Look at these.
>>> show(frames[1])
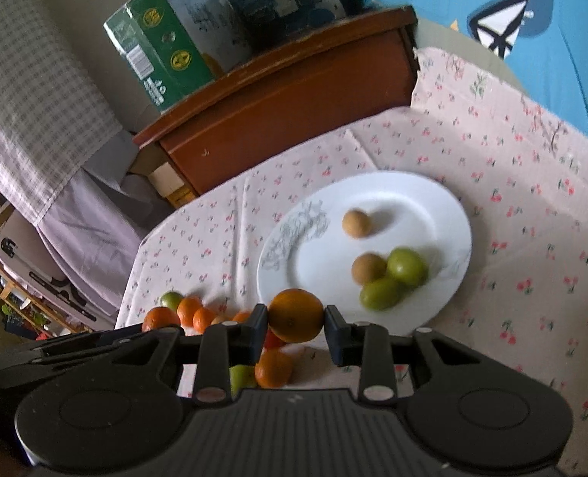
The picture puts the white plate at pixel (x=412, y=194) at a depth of 0.263 m.
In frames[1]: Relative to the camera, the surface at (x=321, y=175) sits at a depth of 0.371 m.
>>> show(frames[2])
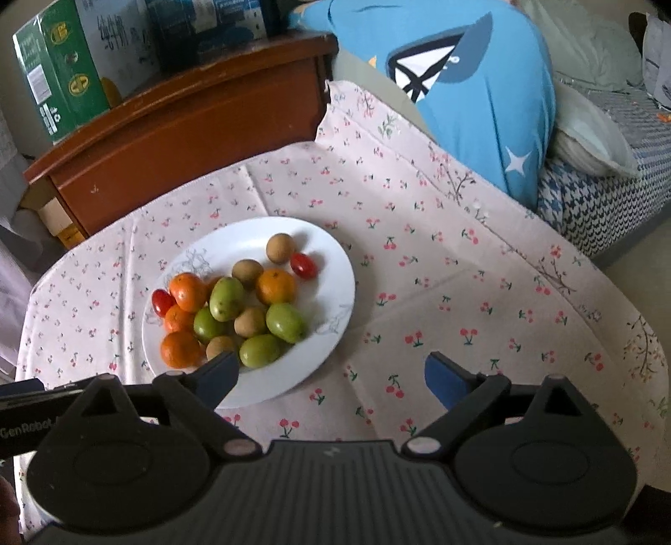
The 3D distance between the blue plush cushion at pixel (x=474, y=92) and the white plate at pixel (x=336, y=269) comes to 0.183 m.
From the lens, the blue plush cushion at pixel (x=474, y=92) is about 0.177 m away.
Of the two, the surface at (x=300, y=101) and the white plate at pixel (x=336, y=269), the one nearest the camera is the white plate at pixel (x=336, y=269).
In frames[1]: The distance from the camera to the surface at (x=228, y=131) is 0.422 m.
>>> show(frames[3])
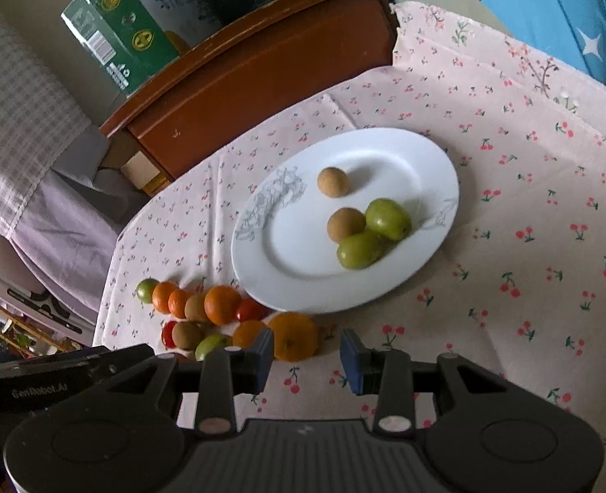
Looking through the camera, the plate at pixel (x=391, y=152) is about 0.262 m away.
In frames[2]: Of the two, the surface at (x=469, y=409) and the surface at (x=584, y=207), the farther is the surface at (x=584, y=207).
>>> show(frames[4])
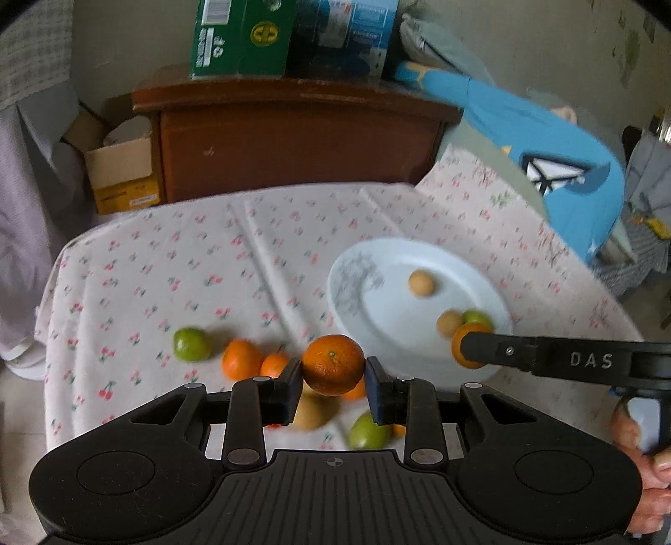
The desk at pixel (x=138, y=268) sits 0.283 m from the camera.
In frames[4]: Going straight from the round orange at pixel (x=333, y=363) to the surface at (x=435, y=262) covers 0.260 m.
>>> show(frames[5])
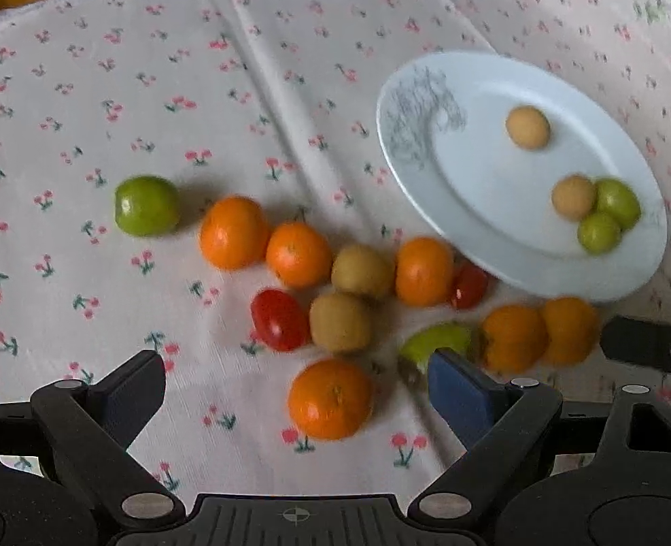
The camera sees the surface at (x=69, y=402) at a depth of 0.087 m.
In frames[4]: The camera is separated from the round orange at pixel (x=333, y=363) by 0.143 m.
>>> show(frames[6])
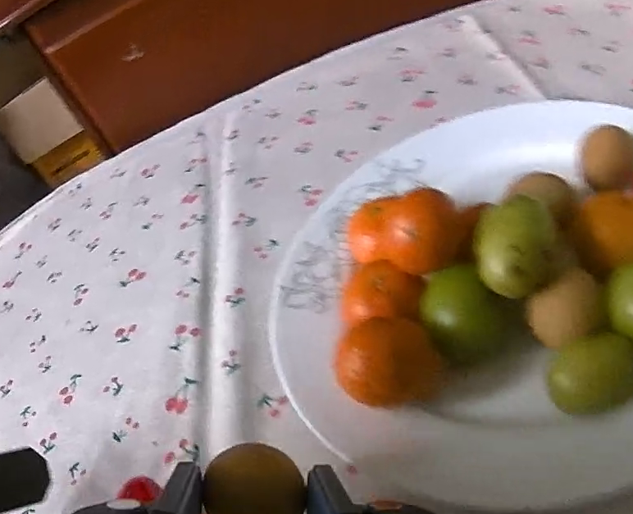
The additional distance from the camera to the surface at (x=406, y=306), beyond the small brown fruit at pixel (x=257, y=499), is 0.083 m.
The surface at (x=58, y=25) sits 0.390 m from the camera.
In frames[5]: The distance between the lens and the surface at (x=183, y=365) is 0.198 m.
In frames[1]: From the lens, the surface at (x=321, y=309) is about 0.140 m away.
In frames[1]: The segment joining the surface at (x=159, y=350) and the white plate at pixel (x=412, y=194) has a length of 0.260 m.
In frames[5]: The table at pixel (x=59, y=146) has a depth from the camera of 0.242 m.
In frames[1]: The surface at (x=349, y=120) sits 0.424 m from the camera.
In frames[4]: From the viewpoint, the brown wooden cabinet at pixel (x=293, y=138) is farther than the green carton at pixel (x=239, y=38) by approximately 0.133 m.
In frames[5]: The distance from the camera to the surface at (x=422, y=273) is 0.214 m.
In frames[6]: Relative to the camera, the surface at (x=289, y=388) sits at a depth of 0.212 m.
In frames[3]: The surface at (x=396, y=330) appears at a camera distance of 0.174 m.
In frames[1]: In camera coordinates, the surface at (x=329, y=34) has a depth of 0.315 m.
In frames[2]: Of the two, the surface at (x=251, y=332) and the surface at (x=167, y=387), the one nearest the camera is the surface at (x=167, y=387).
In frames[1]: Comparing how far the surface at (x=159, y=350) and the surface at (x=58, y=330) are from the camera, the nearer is the surface at (x=159, y=350).
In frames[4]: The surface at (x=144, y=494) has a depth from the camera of 0.041 m.
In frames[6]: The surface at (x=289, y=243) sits 0.299 m from the camera.
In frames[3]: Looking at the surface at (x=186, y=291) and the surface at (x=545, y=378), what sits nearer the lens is the surface at (x=545, y=378).
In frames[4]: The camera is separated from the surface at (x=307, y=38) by 0.464 m.
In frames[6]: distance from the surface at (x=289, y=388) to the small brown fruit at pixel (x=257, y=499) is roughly 0.087 m
